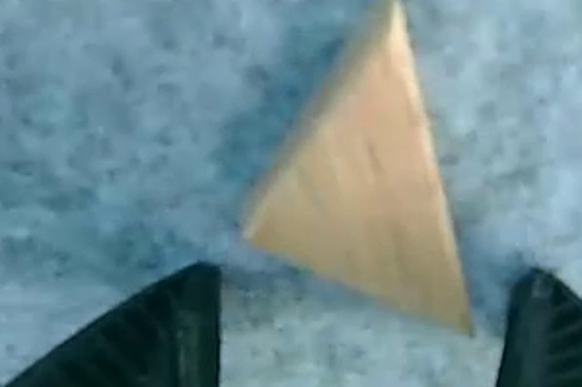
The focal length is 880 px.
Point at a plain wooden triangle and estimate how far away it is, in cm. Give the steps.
Pixel: (349, 205)
Endpoints: (250, 203), (434, 160)
Apparent size = √((434 − 250)² + (203 − 160)²) = 189 px
True size ≈ 2.3 cm
Depth = focal length × true size ÷ apparent size = 880 × 2.3 ÷ 189 = 10.7 cm
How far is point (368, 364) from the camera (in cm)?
12.7
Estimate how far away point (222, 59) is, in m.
0.102
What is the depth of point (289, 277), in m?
0.119
